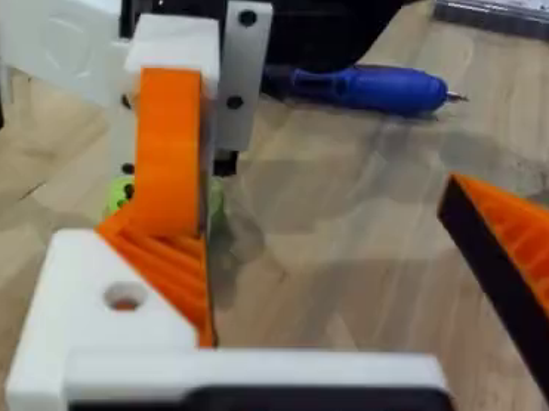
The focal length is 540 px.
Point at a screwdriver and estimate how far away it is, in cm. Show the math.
Position in the image: (363, 83)
Edge pixels: (360, 108), (364, 66)
Size in the image = sqrt((364 - 360)^2 + (108 - 66)^2) = 42 px
Actual size: about 4.4 cm
Depth = focal length * actual size / size in the image = 540 * 4.4 / 42 = 56.6 cm
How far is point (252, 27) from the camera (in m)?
0.219
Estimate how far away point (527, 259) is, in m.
0.127
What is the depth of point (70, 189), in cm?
44.6
